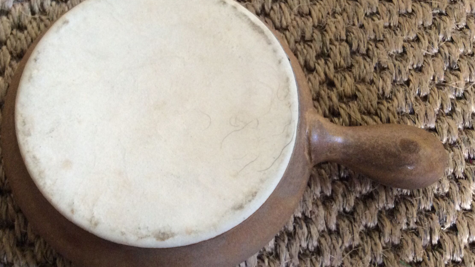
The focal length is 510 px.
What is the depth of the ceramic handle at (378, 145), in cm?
25.3
